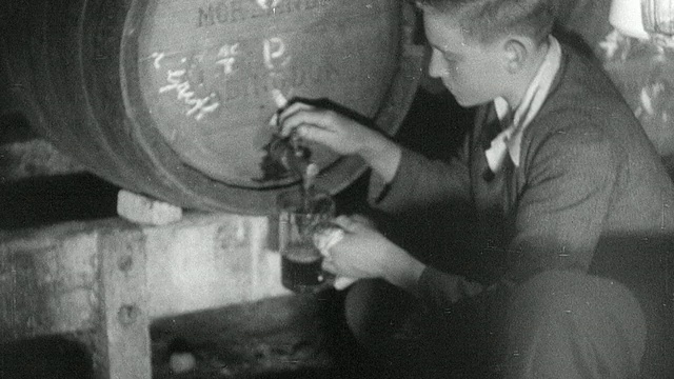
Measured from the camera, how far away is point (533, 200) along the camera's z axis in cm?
222

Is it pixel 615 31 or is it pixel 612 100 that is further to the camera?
pixel 615 31

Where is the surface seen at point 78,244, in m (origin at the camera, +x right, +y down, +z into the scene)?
(-0.67, 0.14, 2.47)

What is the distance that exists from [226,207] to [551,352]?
2.87 feet

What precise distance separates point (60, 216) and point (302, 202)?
0.91 metres

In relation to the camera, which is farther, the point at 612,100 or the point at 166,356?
the point at 166,356

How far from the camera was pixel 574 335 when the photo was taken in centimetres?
211

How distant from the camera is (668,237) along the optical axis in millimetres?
2457

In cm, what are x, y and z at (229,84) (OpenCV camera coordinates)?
(-27, -26, 235)

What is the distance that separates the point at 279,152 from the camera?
2480 mm

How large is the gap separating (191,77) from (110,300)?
25.8 inches

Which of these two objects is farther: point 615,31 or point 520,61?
point 615,31

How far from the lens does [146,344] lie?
260 centimetres

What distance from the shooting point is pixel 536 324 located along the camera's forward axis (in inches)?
82.8

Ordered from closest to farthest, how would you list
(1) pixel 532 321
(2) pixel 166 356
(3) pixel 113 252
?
1. (1) pixel 532 321
2. (3) pixel 113 252
3. (2) pixel 166 356

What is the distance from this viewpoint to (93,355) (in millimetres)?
2619

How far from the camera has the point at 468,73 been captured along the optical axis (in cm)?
242

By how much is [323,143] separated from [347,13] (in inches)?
13.7

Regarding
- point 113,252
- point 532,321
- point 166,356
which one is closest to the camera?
point 532,321

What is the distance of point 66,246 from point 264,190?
53 cm

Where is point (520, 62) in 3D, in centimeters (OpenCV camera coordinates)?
(46, -32, 239)

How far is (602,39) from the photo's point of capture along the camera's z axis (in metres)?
3.53

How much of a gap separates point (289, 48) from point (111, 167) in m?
0.55
